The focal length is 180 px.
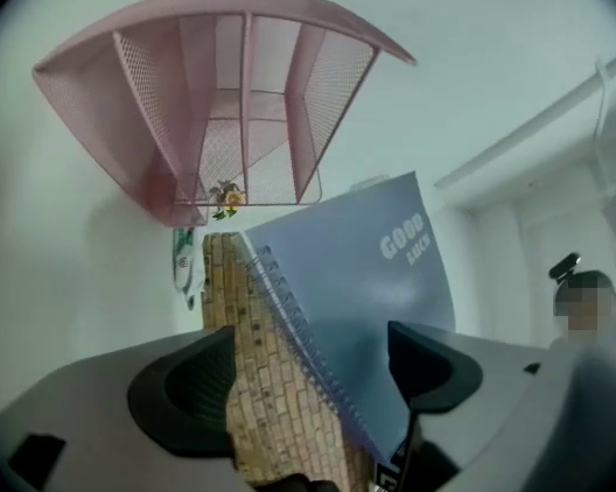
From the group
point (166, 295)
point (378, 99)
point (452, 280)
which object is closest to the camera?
point (166, 295)

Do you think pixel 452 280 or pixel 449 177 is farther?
pixel 452 280

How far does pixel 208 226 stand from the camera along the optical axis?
2.575ft

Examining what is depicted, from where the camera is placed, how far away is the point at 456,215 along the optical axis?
1332 mm

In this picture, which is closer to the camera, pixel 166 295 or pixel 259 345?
pixel 166 295

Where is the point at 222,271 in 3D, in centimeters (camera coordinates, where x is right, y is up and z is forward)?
(-41.5, -12.1, 80.6)

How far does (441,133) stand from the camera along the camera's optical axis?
53.1cm

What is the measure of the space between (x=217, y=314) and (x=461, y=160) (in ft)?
4.758

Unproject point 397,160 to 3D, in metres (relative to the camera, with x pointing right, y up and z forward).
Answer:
(0.410, 0.400, 0.712)

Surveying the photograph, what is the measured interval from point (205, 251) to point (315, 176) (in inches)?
29.10

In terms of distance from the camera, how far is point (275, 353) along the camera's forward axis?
2.563 feet

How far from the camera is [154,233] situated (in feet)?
0.770

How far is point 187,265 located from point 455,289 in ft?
5.335

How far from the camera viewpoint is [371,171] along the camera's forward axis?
0.793 metres

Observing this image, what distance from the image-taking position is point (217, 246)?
82.5 cm

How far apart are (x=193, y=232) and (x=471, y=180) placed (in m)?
1.343

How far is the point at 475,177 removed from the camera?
75.4cm
